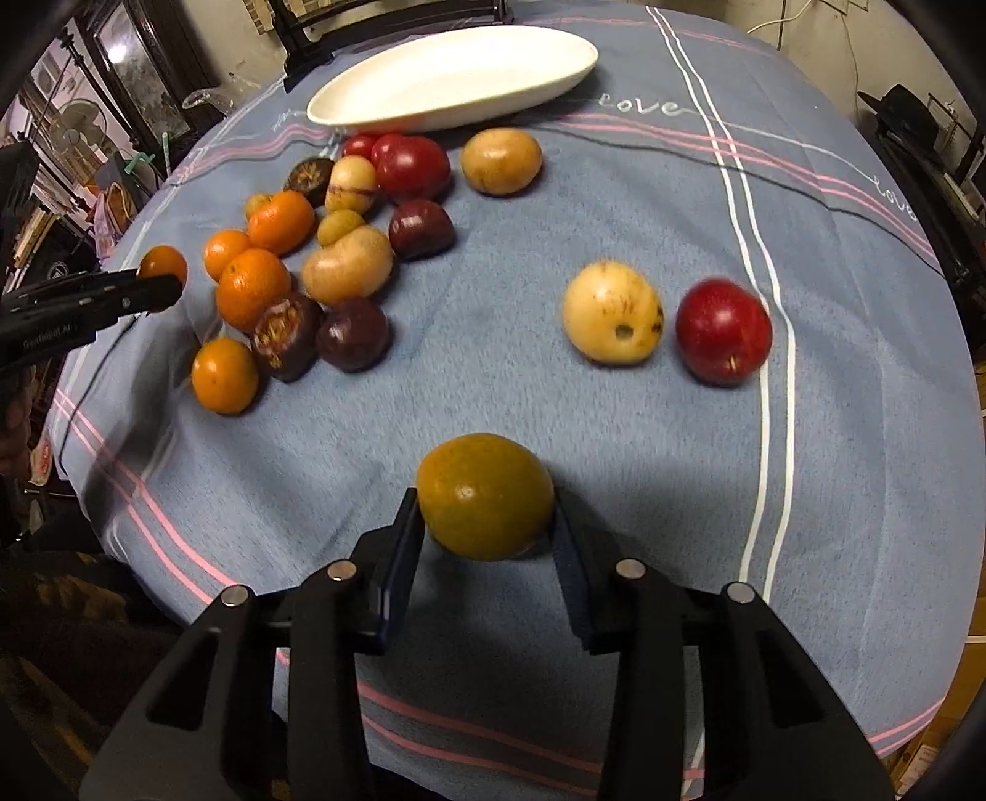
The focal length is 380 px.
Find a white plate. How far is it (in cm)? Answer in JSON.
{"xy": [467, 76], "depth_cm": 24.9}
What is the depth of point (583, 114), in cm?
20.7
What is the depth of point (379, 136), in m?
0.204
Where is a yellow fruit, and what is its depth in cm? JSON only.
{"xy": [484, 490], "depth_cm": 9.5}
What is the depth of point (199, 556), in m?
0.135
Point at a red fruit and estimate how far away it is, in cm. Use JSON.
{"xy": [724, 329], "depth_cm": 11.0}
